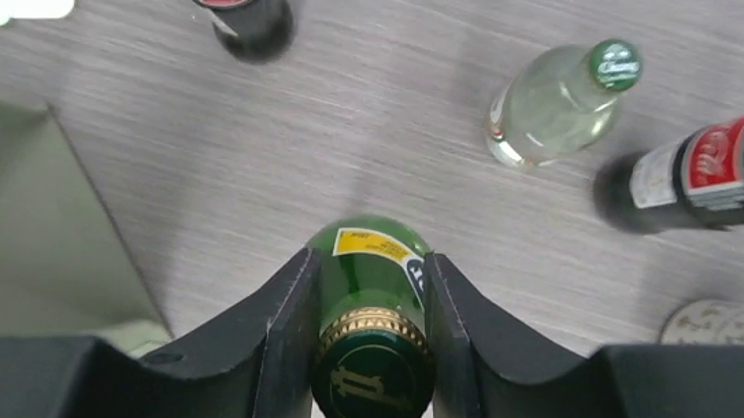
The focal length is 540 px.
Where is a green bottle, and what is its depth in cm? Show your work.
Pixel: (562, 104)
Opposite edges: (528, 65), (600, 137)
Span in pixels = sqrt((600 - 528)**2 + (137 - 65)**2) = 102 px
True span ~ 6.0 cm
Distance = focal length * true span / span in pixels = 540 * 6.0 / 102 = 31.8 cm
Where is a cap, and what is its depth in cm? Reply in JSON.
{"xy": [373, 381], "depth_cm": 10.3}
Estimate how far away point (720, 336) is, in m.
0.359
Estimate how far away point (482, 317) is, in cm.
9.3
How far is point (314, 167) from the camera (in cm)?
42.0
